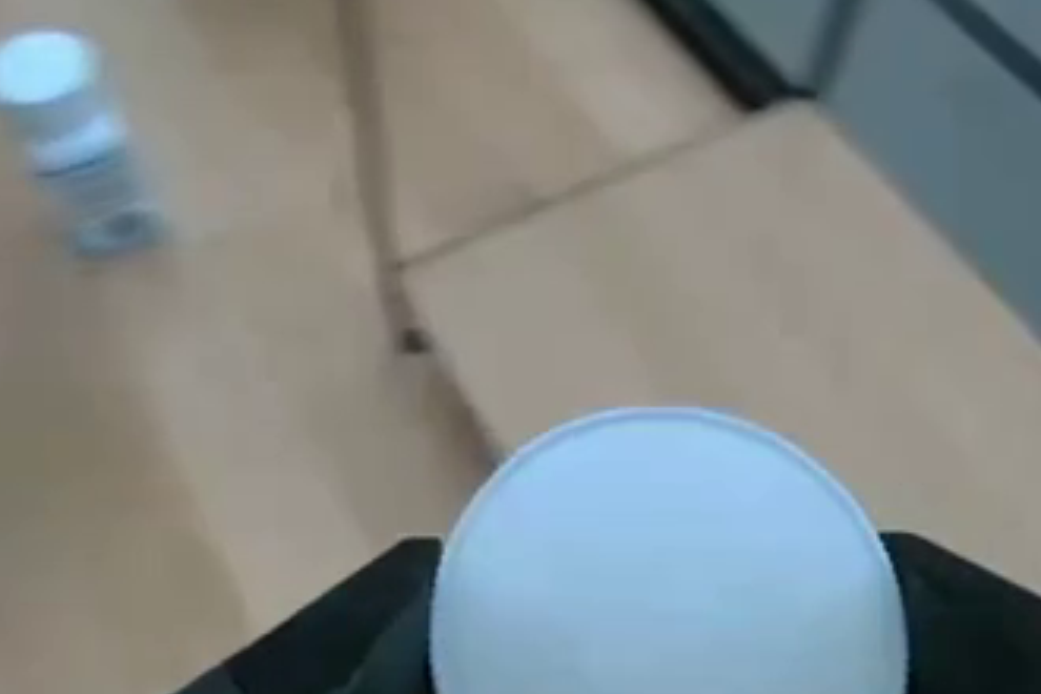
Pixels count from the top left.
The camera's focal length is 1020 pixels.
Need the white bottle seen at (x=39, y=67)'s length. Report lengths in inches.
Answer: That's around 3.6 inches.
Estimate the white bottle seen at (x=39, y=67)'s real width, not how big it looks in the image. Report lengths in inches.
Answer: Just about 1.4 inches.
Estimate the distance between the camera and the white bottle seen at (x=39, y=67). Report lengths in inches.
Answer: It's 14.7 inches away.
